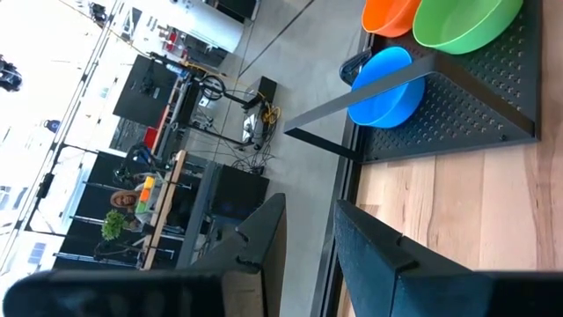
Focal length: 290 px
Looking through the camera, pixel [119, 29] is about 4.06 m away.
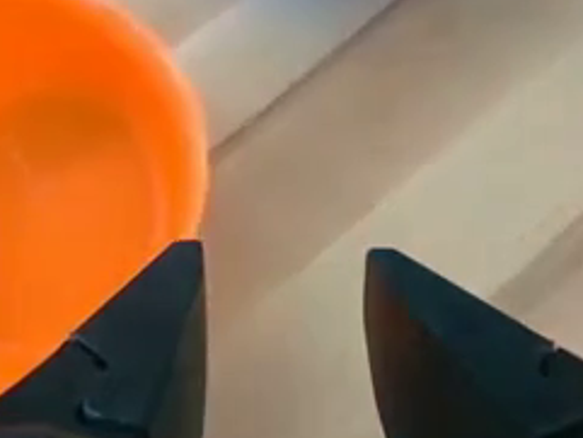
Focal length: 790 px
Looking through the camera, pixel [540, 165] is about 0.27 m away.
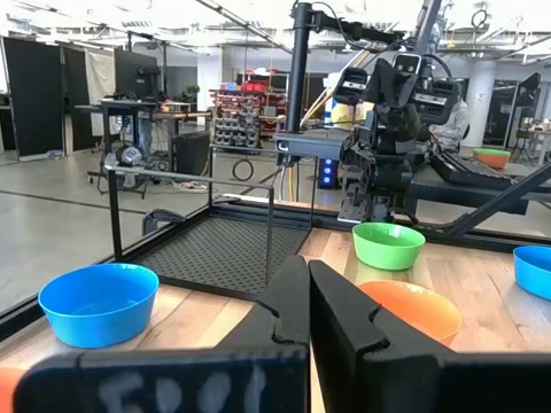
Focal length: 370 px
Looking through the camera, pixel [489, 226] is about 0.66 m away.
